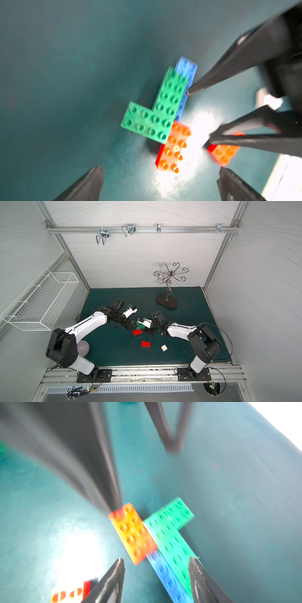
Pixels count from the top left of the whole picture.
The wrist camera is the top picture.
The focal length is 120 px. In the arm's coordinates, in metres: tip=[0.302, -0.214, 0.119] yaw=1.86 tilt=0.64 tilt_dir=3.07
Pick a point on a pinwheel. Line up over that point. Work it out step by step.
Pinwheel: pixel (150, 121)
Going straight down, the gripper lands at: (145, 149)
Gap right in the image ≈ 0.002 m
Gap up in the image ≈ 0.041 m
Image right, in the arm's axes = (cos(yaw), sin(yaw)) = (cos(1.86), sin(1.86)) = (-0.285, 0.958)
Image up, in the arm's axes = (-sin(yaw), cos(yaw)) = (-0.958, -0.285)
Move = gap right × image right + gap up × image up = 0.002 × (-0.285, 0.958) + 0.041 × (-0.958, -0.285) = (-0.040, -0.010) m
Goal = tip + move = (0.302, -0.214) + (-0.040, -0.010) = (0.262, -0.224) m
Length of the move = √((-0.040)² + (-0.010)²) = 0.041 m
Lined up before moving (within 0.02 m)? 0.041 ≥ 0.02, so no
